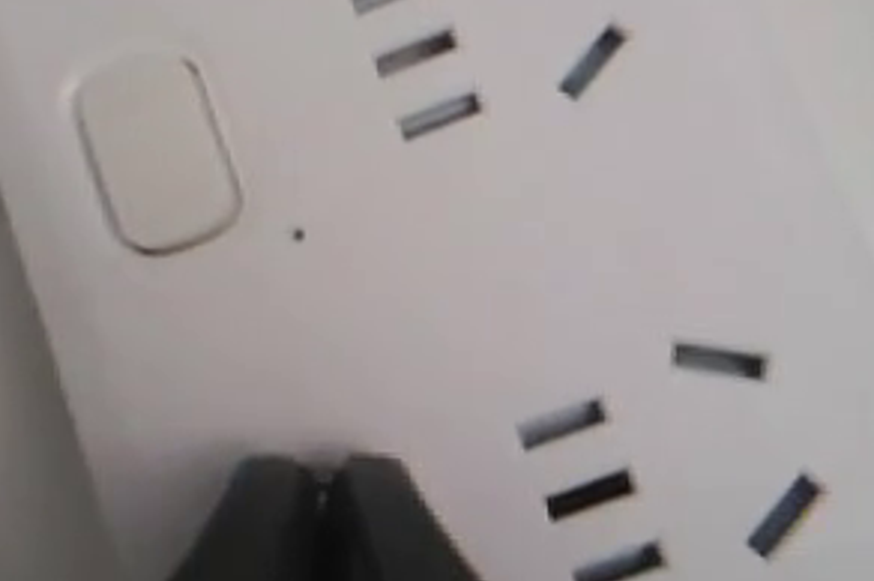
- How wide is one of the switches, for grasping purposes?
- 1.3 centimeters
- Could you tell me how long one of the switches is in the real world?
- 1.9 centimeters
